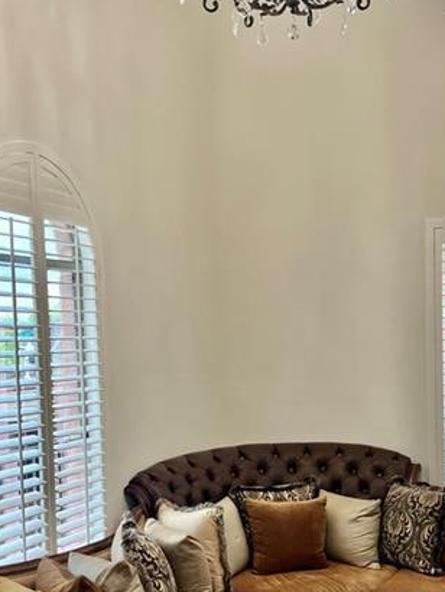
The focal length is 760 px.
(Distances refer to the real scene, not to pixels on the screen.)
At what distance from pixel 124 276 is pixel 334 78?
6.16 feet

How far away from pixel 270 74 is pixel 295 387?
1995 millimetres

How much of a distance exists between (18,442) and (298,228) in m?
2.42

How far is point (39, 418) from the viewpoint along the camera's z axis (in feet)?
11.1

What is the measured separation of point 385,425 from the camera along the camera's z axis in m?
4.65

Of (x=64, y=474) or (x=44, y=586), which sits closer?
(x=44, y=586)

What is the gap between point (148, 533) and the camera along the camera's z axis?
343 cm

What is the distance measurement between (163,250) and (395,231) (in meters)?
1.40

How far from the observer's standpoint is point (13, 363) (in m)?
3.24

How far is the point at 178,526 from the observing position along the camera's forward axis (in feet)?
12.0

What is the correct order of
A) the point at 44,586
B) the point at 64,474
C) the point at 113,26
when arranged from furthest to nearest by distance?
the point at 113,26
the point at 64,474
the point at 44,586

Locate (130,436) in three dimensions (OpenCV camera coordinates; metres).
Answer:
(-0.50, 0.77, 4.11)

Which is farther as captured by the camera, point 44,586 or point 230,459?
point 230,459

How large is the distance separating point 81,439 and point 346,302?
196cm

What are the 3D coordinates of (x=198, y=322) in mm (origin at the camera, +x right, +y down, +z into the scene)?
(-151, 172, 4812)

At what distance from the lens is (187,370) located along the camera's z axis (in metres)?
4.67

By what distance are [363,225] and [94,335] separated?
189 cm

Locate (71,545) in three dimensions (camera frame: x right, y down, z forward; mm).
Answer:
(-722, 1187, 3531)

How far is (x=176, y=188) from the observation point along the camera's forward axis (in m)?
4.73

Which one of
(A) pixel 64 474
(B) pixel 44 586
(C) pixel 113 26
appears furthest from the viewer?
(C) pixel 113 26

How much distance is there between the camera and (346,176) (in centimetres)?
485

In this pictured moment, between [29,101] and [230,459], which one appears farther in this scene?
[230,459]

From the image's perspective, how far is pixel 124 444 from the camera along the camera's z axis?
4.06m
